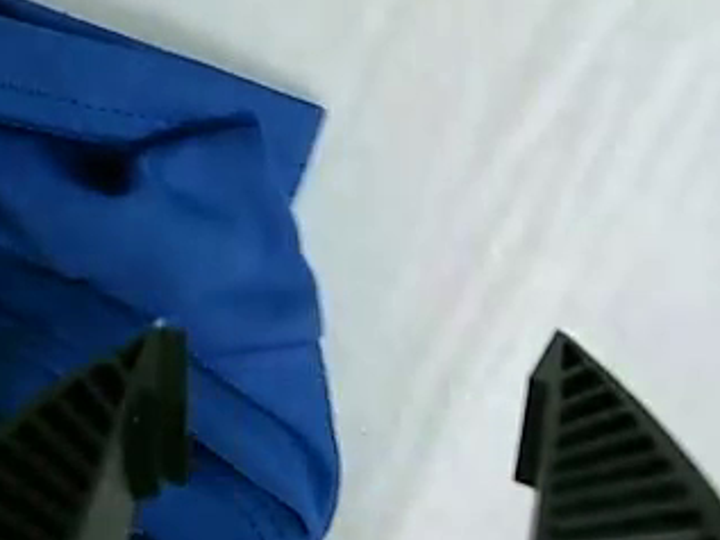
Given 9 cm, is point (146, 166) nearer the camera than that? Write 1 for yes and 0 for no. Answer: 0
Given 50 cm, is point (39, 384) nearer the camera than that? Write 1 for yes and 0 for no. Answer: 1
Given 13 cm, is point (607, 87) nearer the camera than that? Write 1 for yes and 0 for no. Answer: 0
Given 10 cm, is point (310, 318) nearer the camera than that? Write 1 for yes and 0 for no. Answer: 0
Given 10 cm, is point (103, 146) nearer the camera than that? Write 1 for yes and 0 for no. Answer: 0
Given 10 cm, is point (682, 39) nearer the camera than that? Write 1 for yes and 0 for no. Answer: 0
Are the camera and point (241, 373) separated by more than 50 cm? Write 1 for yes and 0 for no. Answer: 0
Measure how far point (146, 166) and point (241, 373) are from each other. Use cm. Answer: 4.4 cm
